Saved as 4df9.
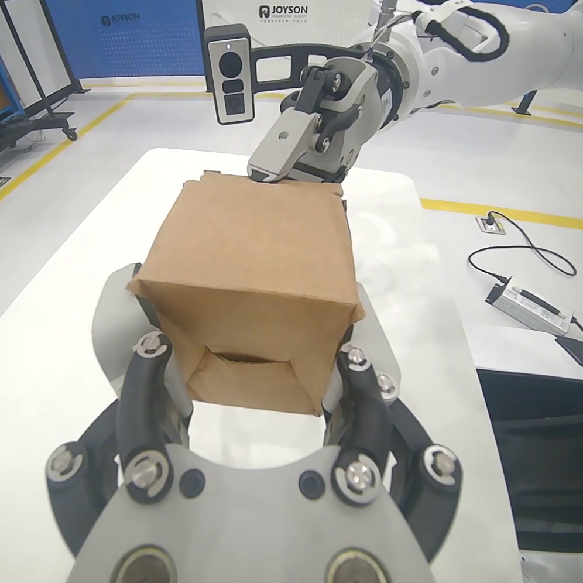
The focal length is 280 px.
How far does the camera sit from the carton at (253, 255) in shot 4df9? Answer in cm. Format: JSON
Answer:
{"value_cm": 10.6}
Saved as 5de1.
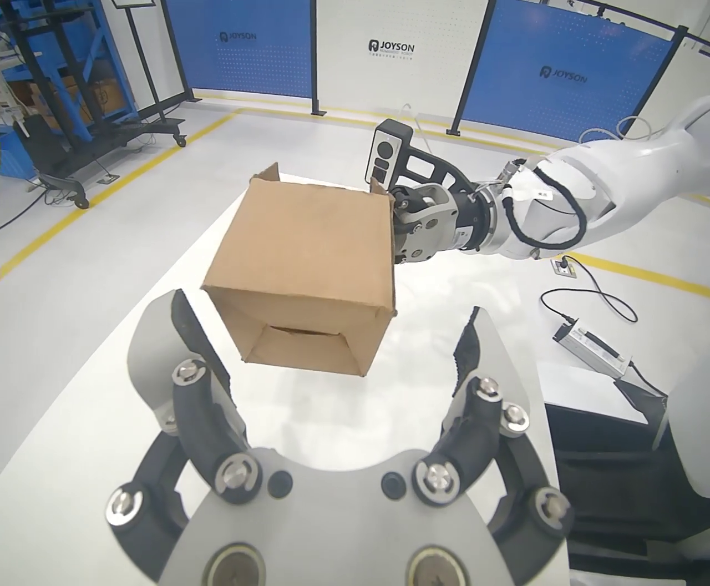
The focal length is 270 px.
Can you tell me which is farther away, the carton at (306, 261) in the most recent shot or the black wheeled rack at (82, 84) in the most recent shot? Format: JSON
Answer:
{"value": "black wheeled rack"}
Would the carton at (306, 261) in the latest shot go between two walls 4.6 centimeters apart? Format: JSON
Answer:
{"value": false}
